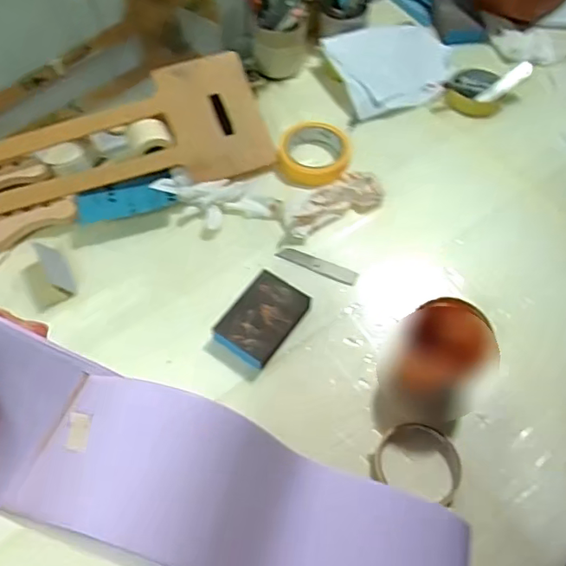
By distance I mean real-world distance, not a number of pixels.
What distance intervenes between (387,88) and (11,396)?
71.1 centimetres

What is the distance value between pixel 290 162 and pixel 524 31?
46.4 cm

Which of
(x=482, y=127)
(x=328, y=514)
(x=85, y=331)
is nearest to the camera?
(x=328, y=514)

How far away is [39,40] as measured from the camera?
0.74 metres

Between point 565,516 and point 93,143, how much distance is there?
710 millimetres

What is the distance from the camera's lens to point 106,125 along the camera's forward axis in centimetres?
72.1

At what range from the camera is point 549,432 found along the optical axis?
551mm

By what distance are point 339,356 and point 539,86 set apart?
21.29 inches

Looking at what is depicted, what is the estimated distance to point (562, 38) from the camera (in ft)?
2.94

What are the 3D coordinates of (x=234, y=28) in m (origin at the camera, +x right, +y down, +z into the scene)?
(-0.073, -0.382, 0.805)

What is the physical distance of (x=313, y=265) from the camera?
2.141 ft

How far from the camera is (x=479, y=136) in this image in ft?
2.52

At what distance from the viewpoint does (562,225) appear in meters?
0.69

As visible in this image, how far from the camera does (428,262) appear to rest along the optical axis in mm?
700

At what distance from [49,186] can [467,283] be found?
54.6 centimetres

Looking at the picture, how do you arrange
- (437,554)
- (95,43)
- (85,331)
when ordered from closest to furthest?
(437,554) < (85,331) < (95,43)

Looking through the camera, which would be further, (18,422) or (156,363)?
(156,363)

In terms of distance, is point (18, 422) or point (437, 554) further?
point (437, 554)

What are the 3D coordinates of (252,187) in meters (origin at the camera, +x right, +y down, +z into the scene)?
(-0.041, -0.128, 0.719)

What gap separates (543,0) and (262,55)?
510 mm

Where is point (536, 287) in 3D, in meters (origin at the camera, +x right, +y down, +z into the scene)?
(0.308, 0.006, 0.653)

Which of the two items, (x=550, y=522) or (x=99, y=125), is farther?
(x=99, y=125)

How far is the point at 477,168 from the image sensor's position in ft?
2.44
